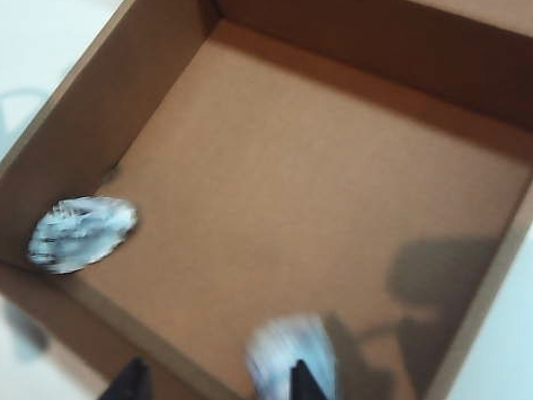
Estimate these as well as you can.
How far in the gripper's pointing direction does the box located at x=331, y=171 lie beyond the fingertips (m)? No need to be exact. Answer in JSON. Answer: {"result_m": 0.16}
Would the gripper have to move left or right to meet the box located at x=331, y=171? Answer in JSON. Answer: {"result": "right"}
